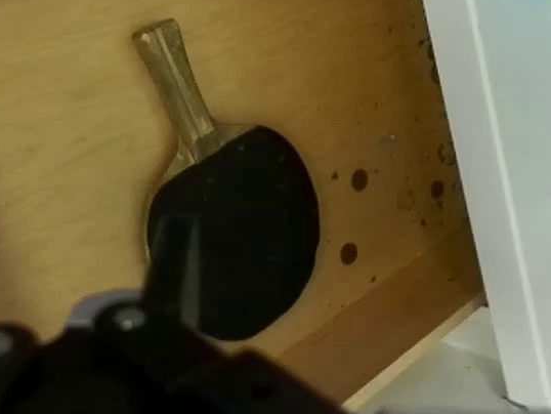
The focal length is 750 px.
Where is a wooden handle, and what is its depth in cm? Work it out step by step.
Position in the image: (162, 50)
Endpoints: (152, 24), (207, 156)
Size in pixels = √((207 − 152)² + (156 − 24)²) = 143 px
Actual size ≈ 10.1 cm
Distance from the camera = focal length × actual size / size in pixels = 750 × 10.1 / 143 = 53.0 cm
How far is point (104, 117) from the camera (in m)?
0.512
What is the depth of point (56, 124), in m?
0.493
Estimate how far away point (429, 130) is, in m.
0.703
